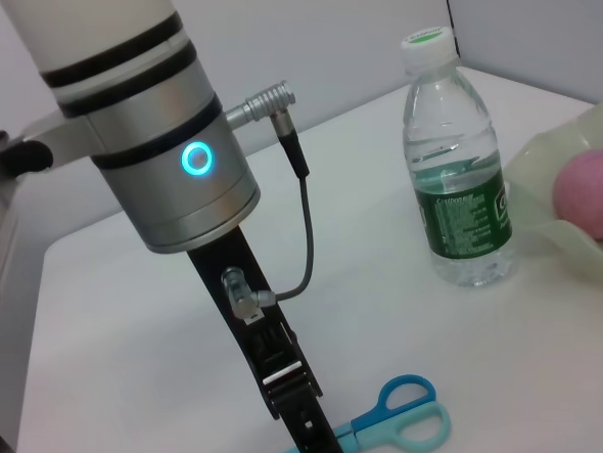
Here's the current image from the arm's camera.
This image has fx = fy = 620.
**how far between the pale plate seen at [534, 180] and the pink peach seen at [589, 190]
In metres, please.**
Estimated: 0.050 metres.

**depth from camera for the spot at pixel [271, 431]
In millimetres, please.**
I'd estimate 393 millimetres.

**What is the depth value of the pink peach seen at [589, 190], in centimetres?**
That's 41.9 centimetres.

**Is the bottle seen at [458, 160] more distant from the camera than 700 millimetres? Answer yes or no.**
No

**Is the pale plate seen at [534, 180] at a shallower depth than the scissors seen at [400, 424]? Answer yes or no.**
No

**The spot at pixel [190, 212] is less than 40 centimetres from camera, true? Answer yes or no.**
Yes

